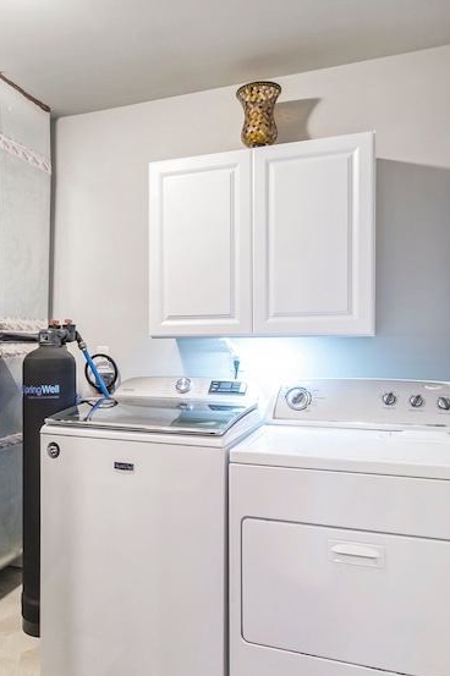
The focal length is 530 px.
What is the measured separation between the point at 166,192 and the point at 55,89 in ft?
2.98

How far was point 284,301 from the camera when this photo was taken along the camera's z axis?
2200 millimetres

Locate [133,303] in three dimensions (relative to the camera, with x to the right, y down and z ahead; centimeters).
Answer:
(-50, -18, 280)

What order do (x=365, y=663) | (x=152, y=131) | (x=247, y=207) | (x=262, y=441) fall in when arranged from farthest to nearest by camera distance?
1. (x=152, y=131)
2. (x=247, y=207)
3. (x=262, y=441)
4. (x=365, y=663)

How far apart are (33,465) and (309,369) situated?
131 centimetres

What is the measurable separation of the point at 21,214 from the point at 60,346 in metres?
0.83

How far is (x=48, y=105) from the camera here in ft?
9.29

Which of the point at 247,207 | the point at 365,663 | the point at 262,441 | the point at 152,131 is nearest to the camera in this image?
the point at 365,663

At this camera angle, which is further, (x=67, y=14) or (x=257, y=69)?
(x=257, y=69)

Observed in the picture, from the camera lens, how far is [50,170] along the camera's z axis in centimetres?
292

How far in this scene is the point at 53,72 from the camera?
8.10 feet

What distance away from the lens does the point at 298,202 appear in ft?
7.13

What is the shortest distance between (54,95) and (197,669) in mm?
2666

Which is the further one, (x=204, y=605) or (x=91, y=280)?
(x=91, y=280)

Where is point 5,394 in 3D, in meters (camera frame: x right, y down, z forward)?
(-1.11, 0.29, 2.57)

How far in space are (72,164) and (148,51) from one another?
848mm

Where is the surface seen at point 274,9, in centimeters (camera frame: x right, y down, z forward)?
(18, -124, 208)

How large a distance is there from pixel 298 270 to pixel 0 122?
1603 millimetres

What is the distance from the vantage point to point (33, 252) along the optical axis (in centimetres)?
275

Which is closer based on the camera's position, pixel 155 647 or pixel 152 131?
pixel 155 647

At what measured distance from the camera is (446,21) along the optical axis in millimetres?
2205

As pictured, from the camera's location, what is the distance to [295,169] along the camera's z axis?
2176 millimetres

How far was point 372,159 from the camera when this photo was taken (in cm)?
209
